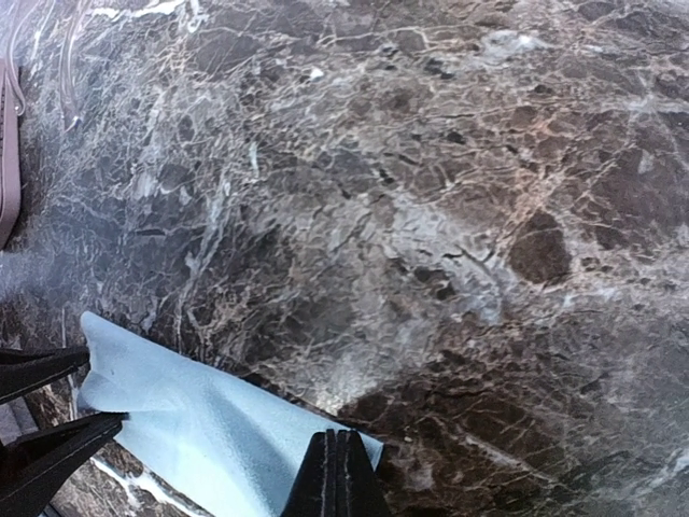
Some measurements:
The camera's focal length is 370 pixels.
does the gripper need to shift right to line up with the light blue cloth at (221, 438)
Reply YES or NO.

NO

